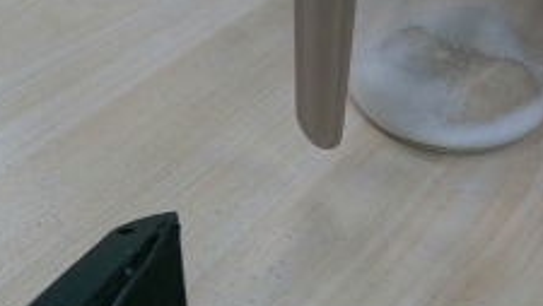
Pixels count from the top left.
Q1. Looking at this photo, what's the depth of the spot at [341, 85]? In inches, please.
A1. 5.4

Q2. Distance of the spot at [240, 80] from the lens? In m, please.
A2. 0.212

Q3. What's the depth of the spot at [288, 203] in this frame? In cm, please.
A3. 17.0

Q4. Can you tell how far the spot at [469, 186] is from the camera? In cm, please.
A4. 16.7

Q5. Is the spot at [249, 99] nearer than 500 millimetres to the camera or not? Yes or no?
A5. Yes

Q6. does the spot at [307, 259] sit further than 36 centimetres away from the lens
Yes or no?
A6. No

